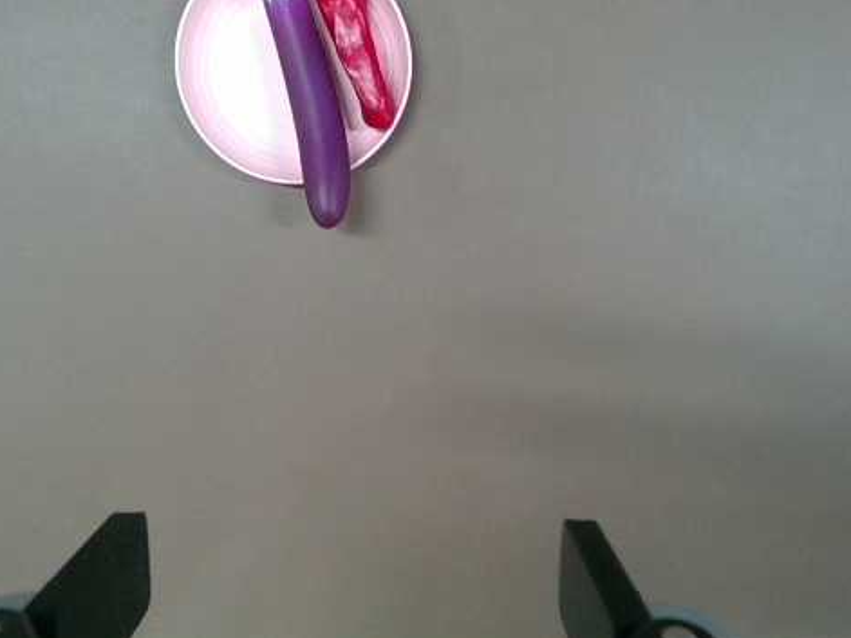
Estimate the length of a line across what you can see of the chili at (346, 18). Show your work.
True size ~ 3.6 cm
Edges: (327, 25), (369, 11)
Size in pixels = sqrt((369 - 327)**2 + (25 - 11)**2) = 44 px
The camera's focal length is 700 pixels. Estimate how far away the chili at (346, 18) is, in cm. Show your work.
Distance from the camera = focal length * true size / size in pixels = 700 * 3.6 / 44 = 57.3 cm
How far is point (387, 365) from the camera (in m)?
0.654
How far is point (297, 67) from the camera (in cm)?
55.4
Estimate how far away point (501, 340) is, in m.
0.652
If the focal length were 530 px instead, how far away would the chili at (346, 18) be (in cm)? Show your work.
Distance from the camera = focal length * true size / size in pixels = 530 * 3.6 / 44 = 43.4 cm
